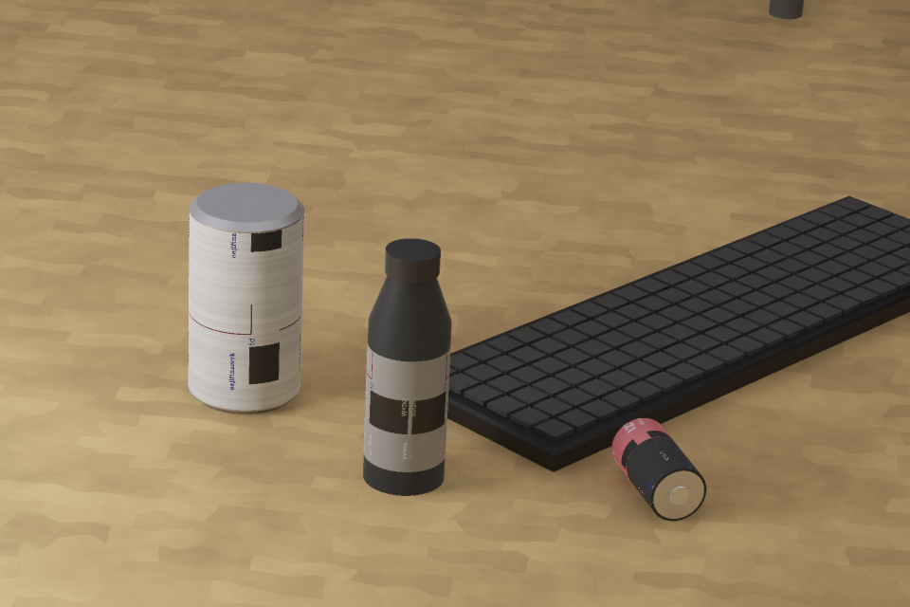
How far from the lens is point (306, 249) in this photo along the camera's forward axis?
184.4 cm

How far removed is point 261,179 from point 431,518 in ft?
1.589

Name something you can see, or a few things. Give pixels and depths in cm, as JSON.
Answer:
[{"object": "keyboard", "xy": [683, 334], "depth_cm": 171.3}, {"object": "can", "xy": [245, 297], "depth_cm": 159.1}]

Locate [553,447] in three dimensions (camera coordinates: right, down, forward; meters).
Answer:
(0.055, 0.081, 1.578)

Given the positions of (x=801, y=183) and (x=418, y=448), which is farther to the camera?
(x=801, y=183)

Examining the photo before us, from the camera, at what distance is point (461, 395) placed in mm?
1631

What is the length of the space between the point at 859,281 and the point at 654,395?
22.3 cm

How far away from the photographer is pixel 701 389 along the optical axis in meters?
1.656

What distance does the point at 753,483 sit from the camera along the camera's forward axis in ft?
5.182

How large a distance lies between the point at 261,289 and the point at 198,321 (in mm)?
46

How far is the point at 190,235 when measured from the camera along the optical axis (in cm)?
160.1

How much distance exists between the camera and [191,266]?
160.6 cm

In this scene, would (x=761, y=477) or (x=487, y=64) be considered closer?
(x=761, y=477)

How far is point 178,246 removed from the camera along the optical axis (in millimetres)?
1840

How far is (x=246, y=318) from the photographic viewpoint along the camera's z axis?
159.6 cm

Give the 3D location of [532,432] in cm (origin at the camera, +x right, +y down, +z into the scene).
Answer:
(4.4, 7.3, 159.4)

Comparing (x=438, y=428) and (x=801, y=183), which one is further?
(x=801, y=183)

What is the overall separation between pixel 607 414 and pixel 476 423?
2.98 inches
